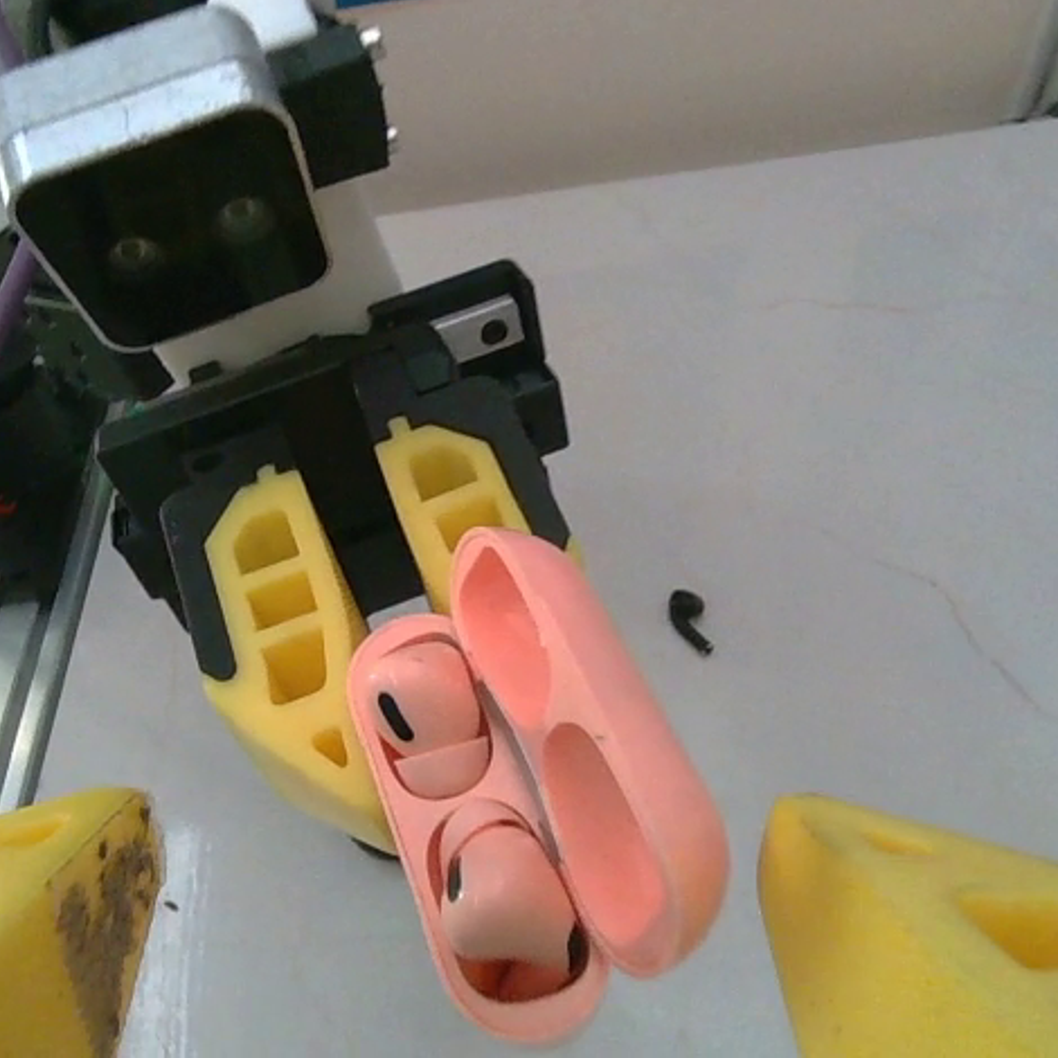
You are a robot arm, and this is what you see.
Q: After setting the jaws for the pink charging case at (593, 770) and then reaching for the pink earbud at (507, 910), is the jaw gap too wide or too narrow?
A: too wide
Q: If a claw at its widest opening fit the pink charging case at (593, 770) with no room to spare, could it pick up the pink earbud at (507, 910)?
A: yes
